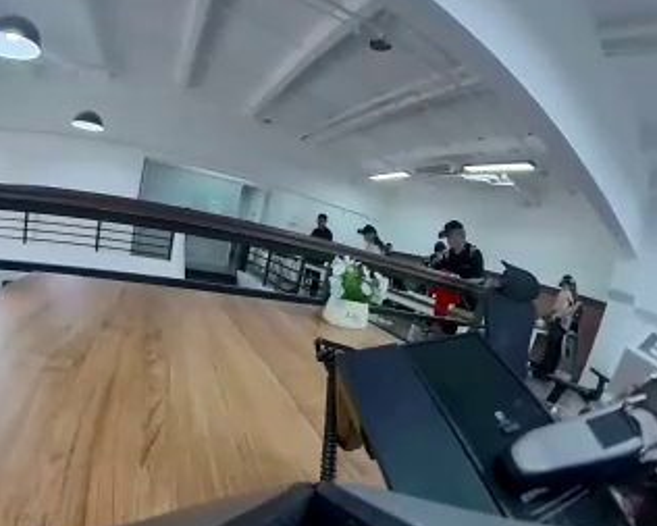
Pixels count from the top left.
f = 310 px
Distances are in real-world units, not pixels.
Between the spot at (398, 111) and the spot at (36, 127), the distance is 6186 millimetres.
Between the spot at (342, 323) and the spot at (146, 400), the distance is 601 millimetres.
Between the spot at (346, 342) and the spot at (560, 481), the distance is 618 millimetres.
Along the camera's viewing axis, the spot at (398, 111) is 4782 millimetres out.
The spot at (57, 125) sits 4415 millimetres from the camera.
Looking through the camera, the spot at (342, 323) is about 838 millimetres away.
Of the spot at (346, 342) and the spot at (36, 127), the one nearer the lens is the spot at (346, 342).
The camera depth at the spot at (560, 481) is 116 millimetres.
